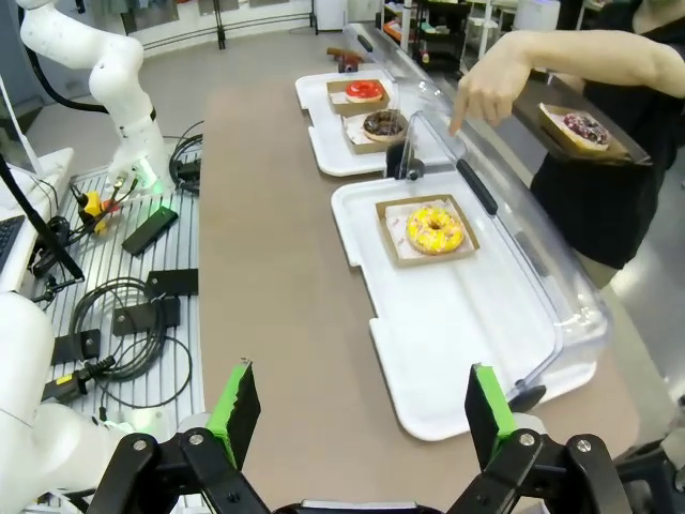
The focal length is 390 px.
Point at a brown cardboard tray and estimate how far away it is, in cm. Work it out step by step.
Location: (469, 245)
Edges: (382, 236), (469, 223)
Span in the image = √((469 - 382)² + (236 - 223)²) = 88 px
Actual span ≈ 15.0 cm
Distance from the camera = focal length · actual span / span in the image = 390 · 15.0 / 88 = 66.5 cm
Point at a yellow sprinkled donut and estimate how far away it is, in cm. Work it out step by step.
Location: (434, 230)
Edges: (407, 231), (462, 231)
Span in the image = 462 - 407 = 55 px
Actual span ≈ 9.2 cm
Distance from the camera = focal length · actual span / span in the image = 390 · 9.2 / 55 = 65.2 cm
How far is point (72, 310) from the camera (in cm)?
71.8
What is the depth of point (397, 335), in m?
0.532
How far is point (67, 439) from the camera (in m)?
0.333
